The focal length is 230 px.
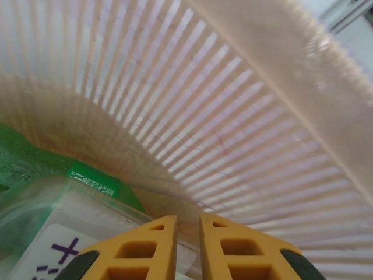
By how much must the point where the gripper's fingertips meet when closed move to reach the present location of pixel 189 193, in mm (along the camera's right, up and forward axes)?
(2, 2, 47)

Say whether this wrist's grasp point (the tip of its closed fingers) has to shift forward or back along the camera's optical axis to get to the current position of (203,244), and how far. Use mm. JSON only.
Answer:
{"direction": "back", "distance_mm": 19}

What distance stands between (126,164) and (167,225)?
0.089m

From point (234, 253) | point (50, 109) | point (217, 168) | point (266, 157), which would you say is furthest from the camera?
point (50, 109)

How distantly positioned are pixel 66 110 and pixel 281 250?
0.140 meters

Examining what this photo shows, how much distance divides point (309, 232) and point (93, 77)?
126 millimetres

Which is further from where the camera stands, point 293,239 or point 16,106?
point 16,106

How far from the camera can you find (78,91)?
133mm

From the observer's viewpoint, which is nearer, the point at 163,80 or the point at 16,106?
the point at 163,80

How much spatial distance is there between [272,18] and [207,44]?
2.3 centimetres

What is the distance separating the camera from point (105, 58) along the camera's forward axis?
111mm

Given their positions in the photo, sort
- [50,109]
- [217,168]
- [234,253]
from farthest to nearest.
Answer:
[50,109]
[217,168]
[234,253]

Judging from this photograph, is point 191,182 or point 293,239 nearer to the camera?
point 293,239

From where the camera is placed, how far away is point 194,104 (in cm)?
10.3

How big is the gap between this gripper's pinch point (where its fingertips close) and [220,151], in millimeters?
36

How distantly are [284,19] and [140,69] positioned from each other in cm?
6.4

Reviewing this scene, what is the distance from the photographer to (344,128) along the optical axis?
0.227ft

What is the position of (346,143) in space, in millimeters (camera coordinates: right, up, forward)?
(50, -1, 70)

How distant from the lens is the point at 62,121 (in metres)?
0.154

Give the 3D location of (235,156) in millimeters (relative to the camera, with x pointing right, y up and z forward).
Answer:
(23, -7, 104)

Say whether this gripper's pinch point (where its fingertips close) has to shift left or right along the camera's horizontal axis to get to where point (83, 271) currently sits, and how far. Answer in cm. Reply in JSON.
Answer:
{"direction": "left", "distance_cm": 2.6}

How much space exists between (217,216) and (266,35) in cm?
6.4

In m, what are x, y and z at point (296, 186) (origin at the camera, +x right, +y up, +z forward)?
(0.044, -0.018, 0.089)

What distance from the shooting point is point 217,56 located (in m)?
0.083

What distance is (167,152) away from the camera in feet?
0.438

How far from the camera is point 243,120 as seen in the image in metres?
0.091

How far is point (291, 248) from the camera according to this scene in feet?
0.209
